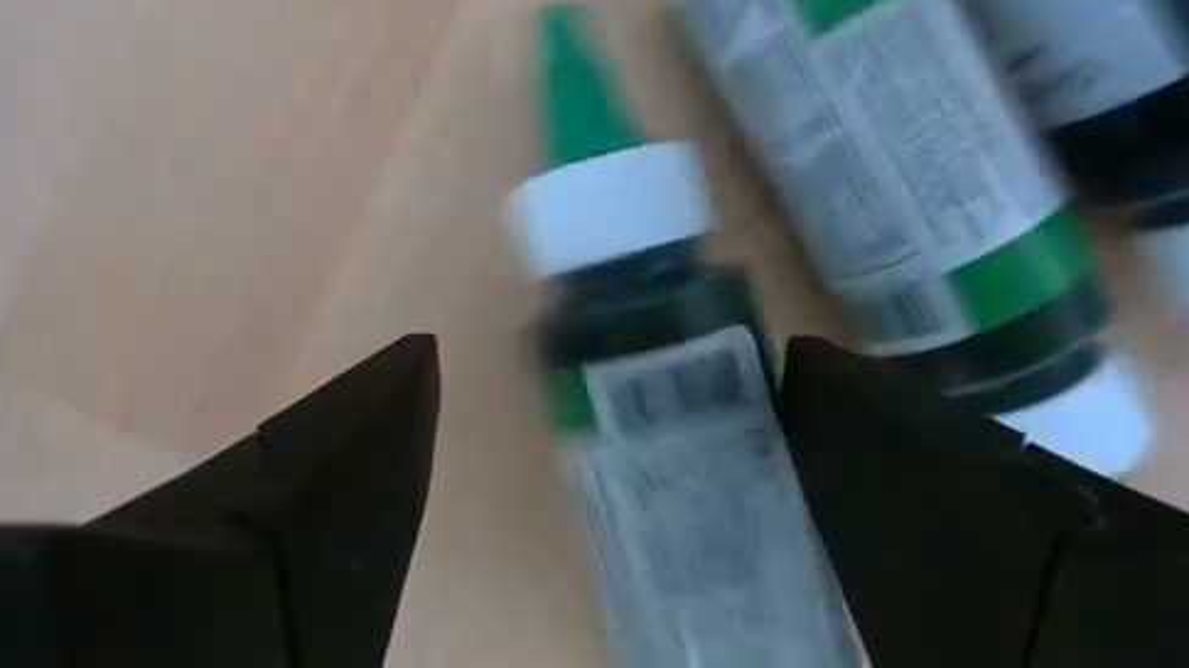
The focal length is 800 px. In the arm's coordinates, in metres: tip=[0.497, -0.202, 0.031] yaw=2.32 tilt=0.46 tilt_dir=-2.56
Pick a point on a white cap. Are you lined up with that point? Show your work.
White cap: pixel (612, 205)
Where the gripper would land: (608, 373)
Offset right in the image ≈ 0.001 m
Offset up in the image ≈ 0.024 m
Image right, in the arm's axes = (cos(yaw), sin(yaw)) = (cos(2.32), sin(2.32)) = (-0.681, 0.732)
Image up, in the arm's axes = (-sin(yaw), cos(yaw)) = (-0.732, -0.681)
Move = offset right × image right + offset up × image up = 0.001 × (-0.681, 0.732) + 0.024 × (-0.732, -0.681) = (-0.018, -0.016) m
New position = tip + move = (0.497, -0.202) + (-0.018, -0.016) = (0.479, -0.218) m
Length of the move = √((-0.018)² + (-0.016)²) = 0.024 m
Lined up (within 0.02 m)? 0.024 ≥ 0.02, so no
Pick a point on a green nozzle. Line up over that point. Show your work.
Green nozzle: pixel (590, 128)
Where the gripper would land: (608, 373)
Offset right in the image ≈ -0.002 m
Offset up in the image ≈ 0.036 m
Image right, in the arm's axes = (cos(yaw), sin(yaw)) = (cos(2.32), sin(2.32)) = (-0.681, 0.732)
Image up, in the arm's axes = (-sin(yaw), cos(yaw)) = (-0.732, -0.681)
Move = offset right × image right + offset up × image up = -0.002 × (-0.681, 0.732) + 0.036 × (-0.732, -0.681) = (-0.025, -0.026) m
New position = tip + move = (0.497, -0.202) + (-0.025, -0.026) = (0.472, -0.228) m
Length of the move = √((-0.025)² + (-0.026)²) = 0.036 m
Already lined up (within 0.02 m)? 0.036 ≥ 0.02, so no
